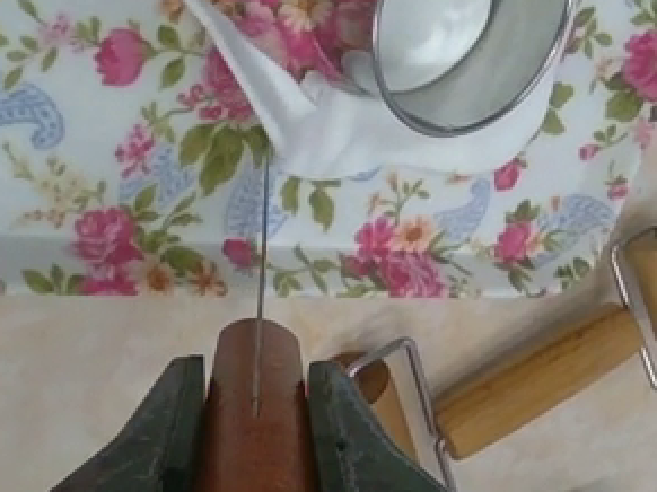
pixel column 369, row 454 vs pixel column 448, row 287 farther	pixel column 448, row 287
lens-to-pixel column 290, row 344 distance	143mm
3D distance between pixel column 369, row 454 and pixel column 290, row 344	43mm
